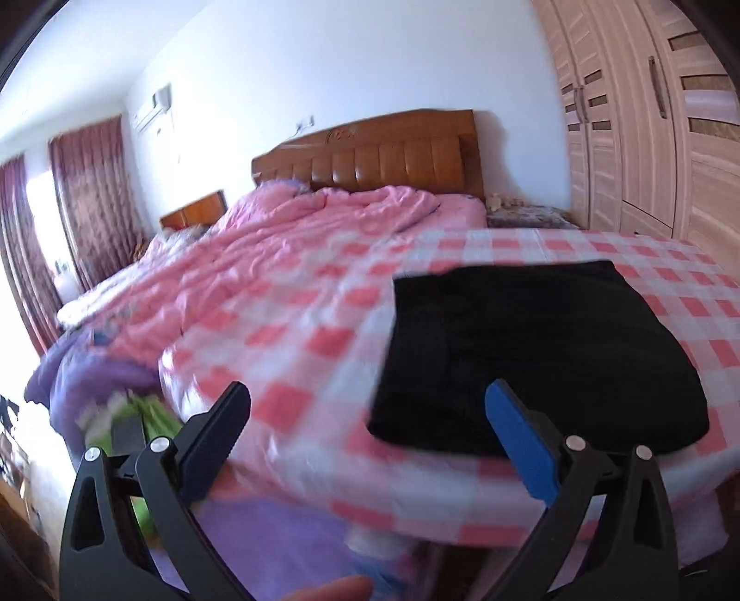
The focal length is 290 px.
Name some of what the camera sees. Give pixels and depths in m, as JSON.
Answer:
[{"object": "black pants", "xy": [532, 356], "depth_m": 0.179}, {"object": "pink-and-white checked bed sheet", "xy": [296, 333], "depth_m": 0.385}, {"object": "crumpled pink quilt", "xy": [287, 240], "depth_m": 0.859}, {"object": "brown headboard", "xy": [384, 152], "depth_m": 1.632}]

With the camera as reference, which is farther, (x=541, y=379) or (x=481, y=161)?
(x=481, y=161)

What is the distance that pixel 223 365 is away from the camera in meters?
0.347

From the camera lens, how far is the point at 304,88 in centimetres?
166.5

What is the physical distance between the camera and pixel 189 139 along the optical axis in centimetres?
223.0

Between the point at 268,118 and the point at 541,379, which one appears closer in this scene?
the point at 541,379

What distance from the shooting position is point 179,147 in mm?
2331

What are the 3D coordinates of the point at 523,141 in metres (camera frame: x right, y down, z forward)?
(0.963, -1.022, 1.384)

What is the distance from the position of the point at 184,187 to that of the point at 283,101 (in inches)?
65.92

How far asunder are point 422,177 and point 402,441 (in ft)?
5.473

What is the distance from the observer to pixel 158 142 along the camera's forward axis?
239.6 centimetres

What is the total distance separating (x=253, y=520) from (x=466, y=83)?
82.02 inches

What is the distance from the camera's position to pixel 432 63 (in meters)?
1.309

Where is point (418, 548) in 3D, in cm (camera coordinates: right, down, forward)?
(4.9, 24.2, 20.3)

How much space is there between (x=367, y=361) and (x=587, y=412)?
0.225 metres

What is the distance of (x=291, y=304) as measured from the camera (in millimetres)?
467

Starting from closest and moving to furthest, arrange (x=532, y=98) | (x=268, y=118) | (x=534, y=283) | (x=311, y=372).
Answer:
1. (x=534, y=283)
2. (x=311, y=372)
3. (x=532, y=98)
4. (x=268, y=118)

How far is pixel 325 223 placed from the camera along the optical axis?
1.099m
